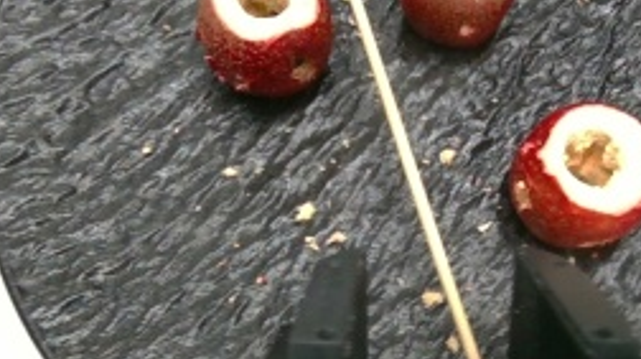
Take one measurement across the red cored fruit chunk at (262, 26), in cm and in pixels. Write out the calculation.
Actual span ~ 2.9 cm
Edges: (197, 26), (331, 26)
Span in pixels = 331 - 197 = 134 px
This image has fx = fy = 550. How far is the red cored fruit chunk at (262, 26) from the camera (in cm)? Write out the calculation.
Depth = focal length * actual span / span in pixels = 550 * 2.9 / 134 = 11.9 cm
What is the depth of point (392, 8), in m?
0.14
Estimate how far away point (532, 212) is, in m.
0.12
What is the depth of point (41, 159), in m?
0.12
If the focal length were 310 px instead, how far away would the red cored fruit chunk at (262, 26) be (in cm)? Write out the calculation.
Depth = focal length * actual span / span in pixels = 310 * 2.9 / 134 = 6.7 cm
